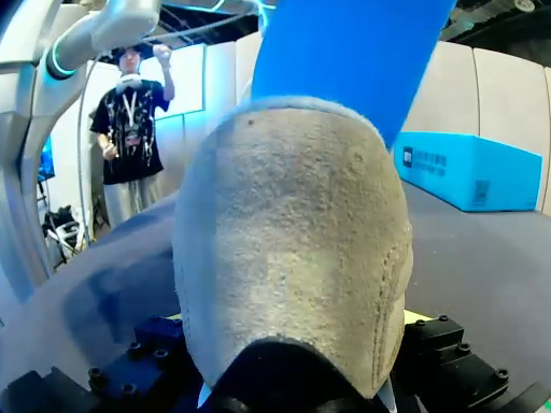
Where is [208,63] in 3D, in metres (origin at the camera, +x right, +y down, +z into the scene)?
(-0.644, -1.305, 1.714)

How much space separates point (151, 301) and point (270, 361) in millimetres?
164

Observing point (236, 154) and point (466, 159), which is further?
point (466, 159)

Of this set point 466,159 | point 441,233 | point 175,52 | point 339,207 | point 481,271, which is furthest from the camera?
point 175,52

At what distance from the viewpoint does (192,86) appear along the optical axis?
5.518 feet

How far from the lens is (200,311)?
5.8 centimetres

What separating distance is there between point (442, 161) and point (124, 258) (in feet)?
1.871

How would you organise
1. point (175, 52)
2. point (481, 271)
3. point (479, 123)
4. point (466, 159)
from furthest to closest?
point (175, 52) → point (479, 123) → point (466, 159) → point (481, 271)

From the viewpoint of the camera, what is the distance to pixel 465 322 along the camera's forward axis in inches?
4.02

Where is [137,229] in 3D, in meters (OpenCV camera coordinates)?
(-0.236, 0.034, 0.332)

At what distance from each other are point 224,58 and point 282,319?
2233mm

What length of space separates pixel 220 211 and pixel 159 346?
0.190ft

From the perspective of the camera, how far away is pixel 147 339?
0.223ft

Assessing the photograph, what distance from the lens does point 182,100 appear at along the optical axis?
172.5cm

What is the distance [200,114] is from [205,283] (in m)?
2.089

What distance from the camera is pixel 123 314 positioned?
143 mm

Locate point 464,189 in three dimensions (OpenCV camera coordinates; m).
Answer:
(0.335, -0.038, 0.302)

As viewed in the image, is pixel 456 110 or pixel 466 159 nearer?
pixel 466 159

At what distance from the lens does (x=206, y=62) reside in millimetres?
1703

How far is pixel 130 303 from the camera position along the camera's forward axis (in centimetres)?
15.7

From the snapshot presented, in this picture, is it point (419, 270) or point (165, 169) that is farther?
point (165, 169)

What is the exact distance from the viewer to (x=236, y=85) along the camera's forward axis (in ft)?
5.949

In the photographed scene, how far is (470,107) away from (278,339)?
7.197ft
